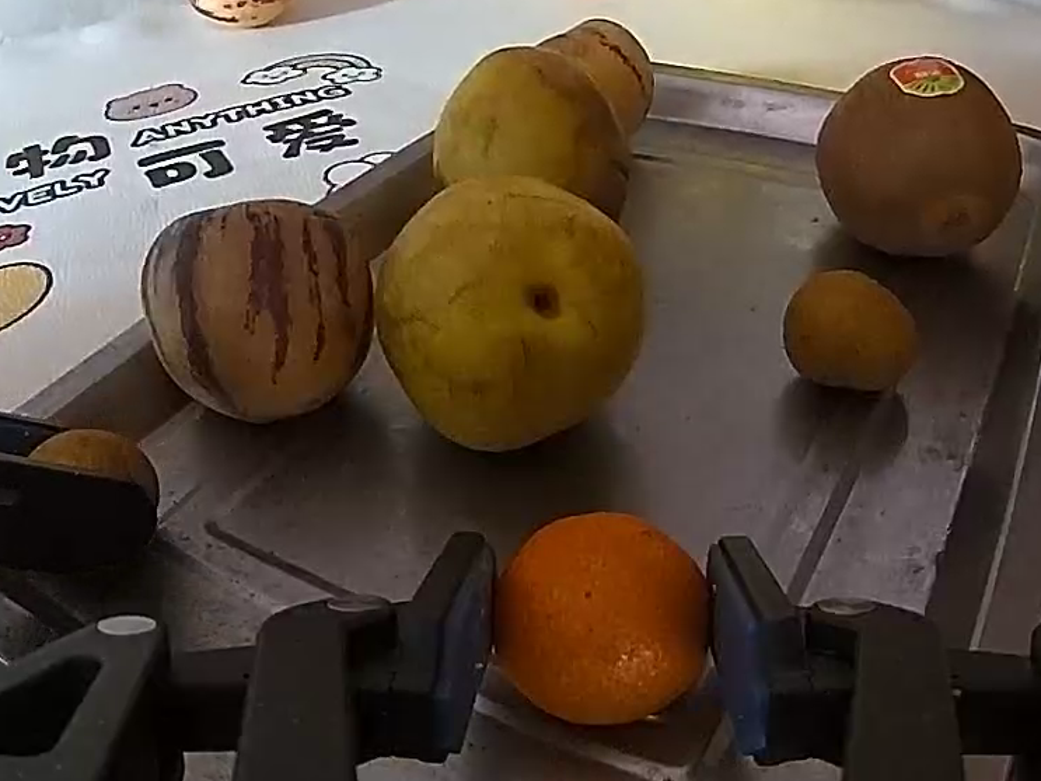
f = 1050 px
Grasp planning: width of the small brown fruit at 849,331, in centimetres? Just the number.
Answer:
3.1
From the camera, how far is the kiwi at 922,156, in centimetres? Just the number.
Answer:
25.6
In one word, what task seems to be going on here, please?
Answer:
Picking
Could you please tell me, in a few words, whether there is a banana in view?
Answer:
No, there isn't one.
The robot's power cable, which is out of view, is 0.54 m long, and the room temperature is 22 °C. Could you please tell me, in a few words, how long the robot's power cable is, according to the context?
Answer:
0.54 m
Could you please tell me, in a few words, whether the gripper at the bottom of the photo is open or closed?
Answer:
Closed on an orange fruit
